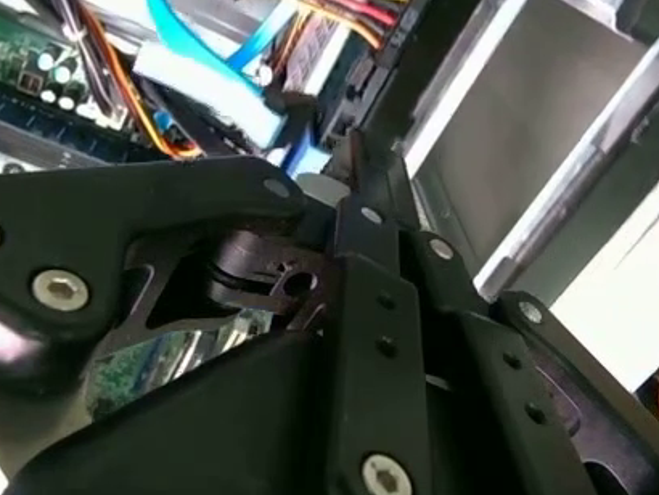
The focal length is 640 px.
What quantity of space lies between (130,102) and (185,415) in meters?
0.227

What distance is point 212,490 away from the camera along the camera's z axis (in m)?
0.064

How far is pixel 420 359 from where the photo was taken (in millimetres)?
86

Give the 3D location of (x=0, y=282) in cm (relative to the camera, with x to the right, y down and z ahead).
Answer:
(-3.5, 0.4, 6.7)

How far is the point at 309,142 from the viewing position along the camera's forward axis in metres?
0.198

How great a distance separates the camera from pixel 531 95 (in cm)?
26.6

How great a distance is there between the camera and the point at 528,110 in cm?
26.5

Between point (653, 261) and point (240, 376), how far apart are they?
1.391 feet

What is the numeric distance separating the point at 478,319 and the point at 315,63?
0.120m

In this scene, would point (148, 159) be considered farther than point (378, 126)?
Yes

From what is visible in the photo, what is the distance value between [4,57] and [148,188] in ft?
0.876

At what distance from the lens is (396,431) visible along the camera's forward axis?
0.235ft

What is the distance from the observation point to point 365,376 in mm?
77

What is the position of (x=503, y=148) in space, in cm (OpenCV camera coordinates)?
(7.5, -4.3, 27.4)

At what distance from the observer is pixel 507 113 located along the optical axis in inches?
11.15

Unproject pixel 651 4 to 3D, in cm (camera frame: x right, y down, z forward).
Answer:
(8.6, -6.5, 16.6)

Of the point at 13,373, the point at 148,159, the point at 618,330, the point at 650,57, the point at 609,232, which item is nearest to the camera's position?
the point at 13,373

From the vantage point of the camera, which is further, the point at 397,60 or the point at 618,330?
the point at 618,330

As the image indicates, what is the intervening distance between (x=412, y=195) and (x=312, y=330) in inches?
2.36

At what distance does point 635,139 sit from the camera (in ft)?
0.598

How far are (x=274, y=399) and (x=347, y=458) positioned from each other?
1.6 centimetres

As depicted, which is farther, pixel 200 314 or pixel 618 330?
pixel 618 330

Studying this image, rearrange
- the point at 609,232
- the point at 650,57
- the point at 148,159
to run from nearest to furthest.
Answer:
the point at 650,57, the point at 609,232, the point at 148,159
